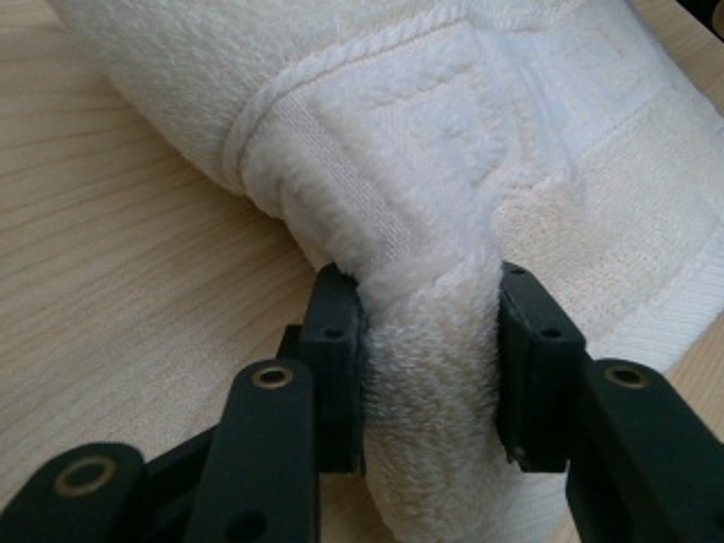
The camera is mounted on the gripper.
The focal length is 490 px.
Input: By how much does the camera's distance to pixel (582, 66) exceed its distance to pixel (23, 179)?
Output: 4.1 centimeters farther.
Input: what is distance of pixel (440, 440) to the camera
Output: Estimated at 8.4 centimeters.
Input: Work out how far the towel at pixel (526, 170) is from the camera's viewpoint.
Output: Approximately 11.5 centimeters.
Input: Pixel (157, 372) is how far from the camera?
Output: 11.0 centimeters, roughly.
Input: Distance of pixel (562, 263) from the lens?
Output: Approximately 12.3 centimeters.
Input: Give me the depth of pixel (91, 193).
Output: Its depth is about 12.5 centimeters.
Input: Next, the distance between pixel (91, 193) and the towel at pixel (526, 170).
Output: About 10.8 centimeters.
